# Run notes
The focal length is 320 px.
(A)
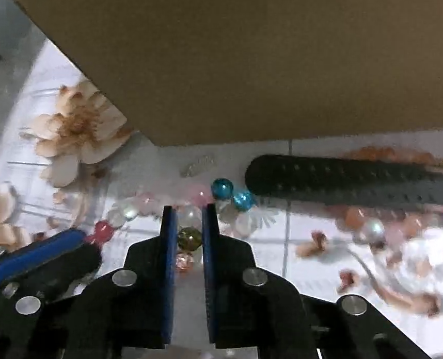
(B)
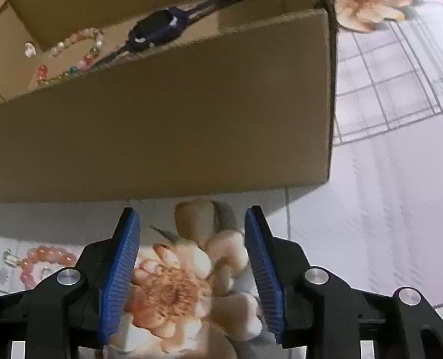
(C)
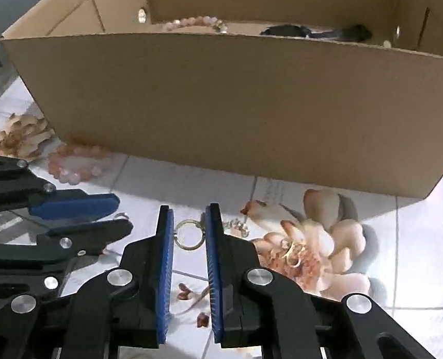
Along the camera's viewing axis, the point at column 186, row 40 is 12.8 cm out.
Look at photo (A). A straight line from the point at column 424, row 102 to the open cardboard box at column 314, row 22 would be 6.3 cm long.
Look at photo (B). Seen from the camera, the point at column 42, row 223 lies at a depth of 20.9 cm.
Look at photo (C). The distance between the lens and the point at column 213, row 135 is 18.6 cm.
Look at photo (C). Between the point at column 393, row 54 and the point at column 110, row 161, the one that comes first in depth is the point at column 393, row 54.
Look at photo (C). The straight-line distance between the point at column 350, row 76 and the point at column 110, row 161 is 18.3 cm.
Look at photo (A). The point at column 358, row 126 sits 11.8 cm from the camera.
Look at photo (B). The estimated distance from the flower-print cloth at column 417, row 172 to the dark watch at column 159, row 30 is 22.1 cm.
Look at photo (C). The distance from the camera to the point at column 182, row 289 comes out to 17.5 cm.
